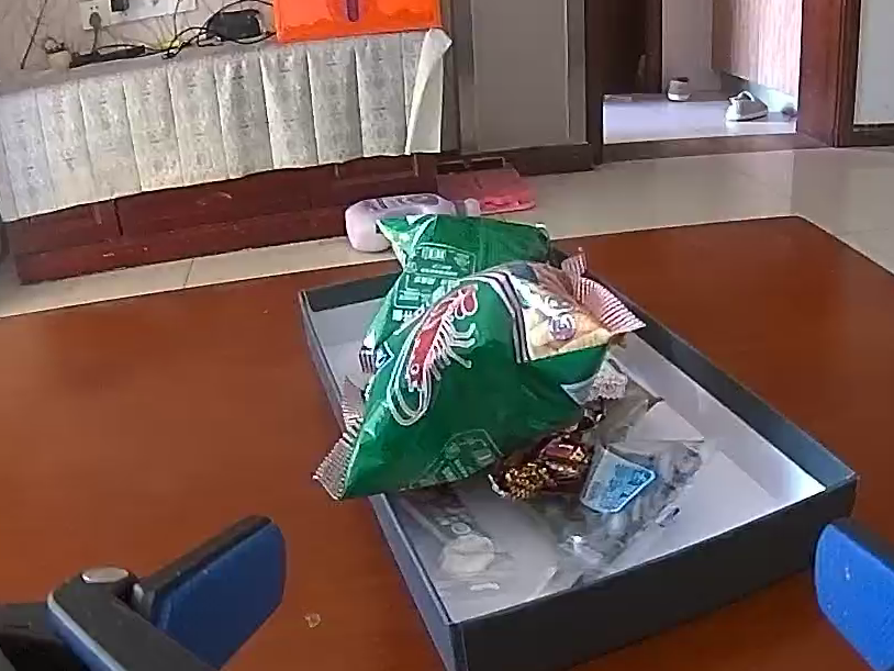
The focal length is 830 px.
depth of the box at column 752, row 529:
29.2 cm
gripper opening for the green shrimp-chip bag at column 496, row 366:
6.6 cm
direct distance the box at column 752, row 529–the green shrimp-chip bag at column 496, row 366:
11.3 cm
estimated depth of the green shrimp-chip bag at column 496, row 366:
30.9 cm
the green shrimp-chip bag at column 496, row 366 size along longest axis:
12.6 cm
